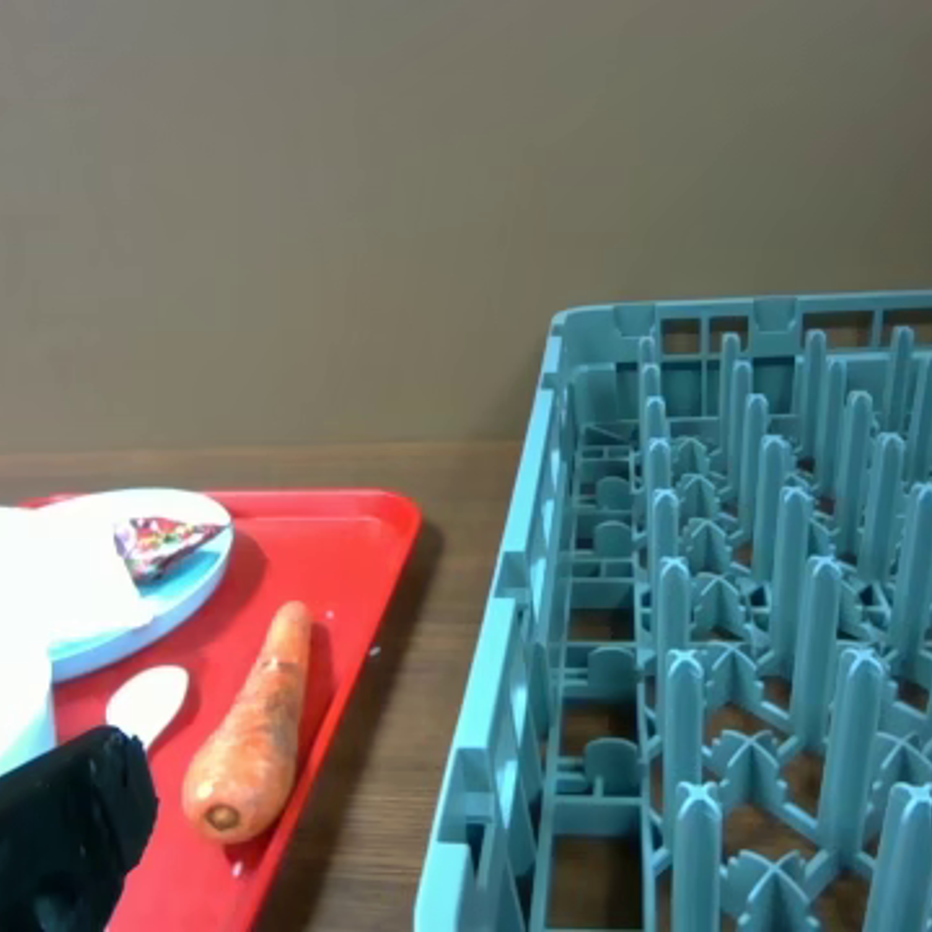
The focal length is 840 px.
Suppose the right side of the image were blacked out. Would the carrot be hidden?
no
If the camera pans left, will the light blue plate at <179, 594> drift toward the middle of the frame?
yes
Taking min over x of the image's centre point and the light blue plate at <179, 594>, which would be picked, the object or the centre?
the object
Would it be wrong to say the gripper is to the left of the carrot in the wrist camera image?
yes
